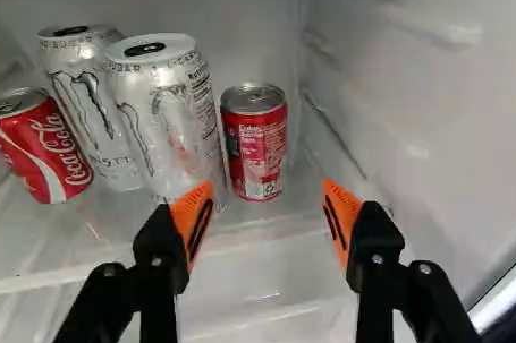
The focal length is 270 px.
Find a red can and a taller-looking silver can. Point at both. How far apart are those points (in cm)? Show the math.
Red can: at (24, 122), depth ≈ 22.0 cm
Taller-looking silver can: at (72, 51), depth ≈ 19.7 cm
Gap in the image plane ≈ 7.6 cm
Depth gap = 22.0 − 19.7 = 2.3 cm
Distance = √(gap in the image plane² + depth gap²) = √(7.6² + 2.3²) = 7.9 cm
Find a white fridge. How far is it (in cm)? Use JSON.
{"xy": [424, 1], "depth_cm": 17.8}
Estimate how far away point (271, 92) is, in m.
0.23
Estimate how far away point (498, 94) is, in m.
0.14
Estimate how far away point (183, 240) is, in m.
0.13
